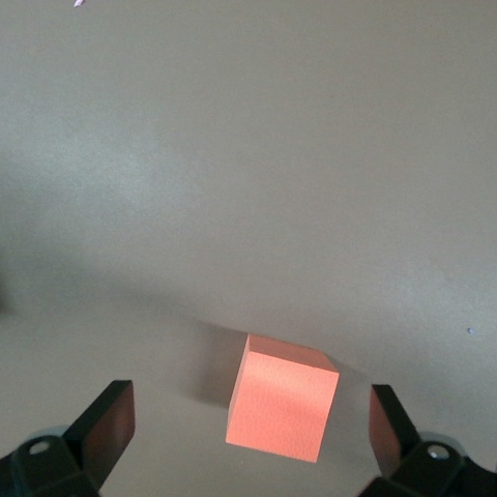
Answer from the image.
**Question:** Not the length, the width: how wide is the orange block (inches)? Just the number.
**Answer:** 2.5

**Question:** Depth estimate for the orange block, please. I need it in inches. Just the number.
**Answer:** 9.9

